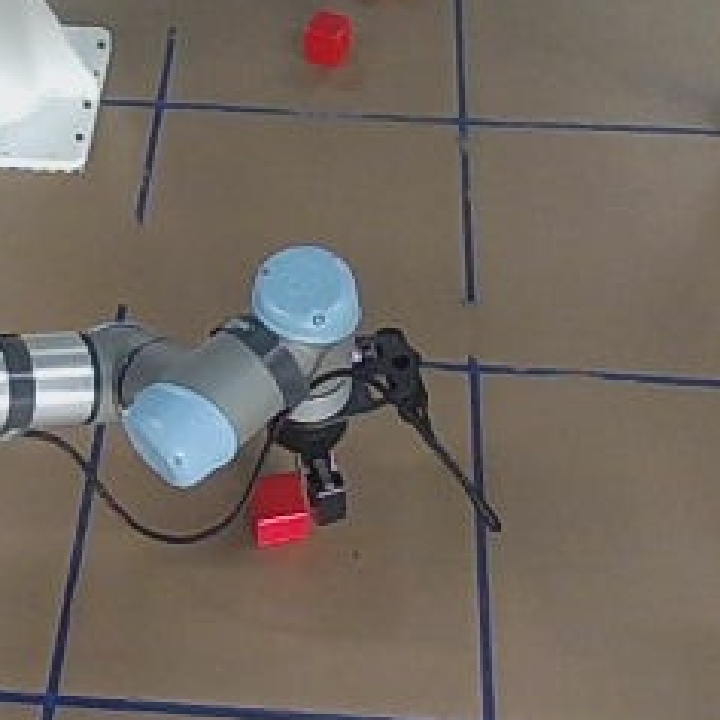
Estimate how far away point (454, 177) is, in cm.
140.4
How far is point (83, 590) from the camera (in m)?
1.08
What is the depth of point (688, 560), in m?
1.10
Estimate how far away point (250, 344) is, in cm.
80.3
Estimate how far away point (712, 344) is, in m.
1.26
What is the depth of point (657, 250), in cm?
134.1
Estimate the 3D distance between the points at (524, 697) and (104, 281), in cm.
65.2
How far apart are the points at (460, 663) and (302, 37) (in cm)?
91.0
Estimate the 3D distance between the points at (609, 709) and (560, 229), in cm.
59.2
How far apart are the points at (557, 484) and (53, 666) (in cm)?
53.4
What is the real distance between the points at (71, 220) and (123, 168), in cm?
10.4
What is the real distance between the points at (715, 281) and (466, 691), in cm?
59.8
